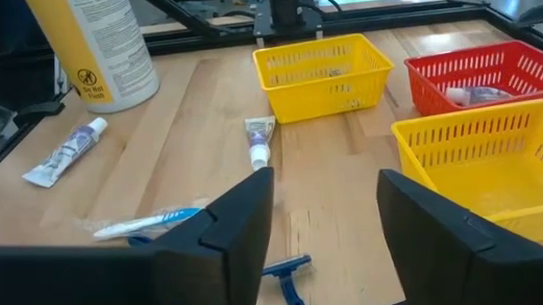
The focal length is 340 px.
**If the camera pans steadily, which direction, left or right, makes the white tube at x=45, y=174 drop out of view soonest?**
right

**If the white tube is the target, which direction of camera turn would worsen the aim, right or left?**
right

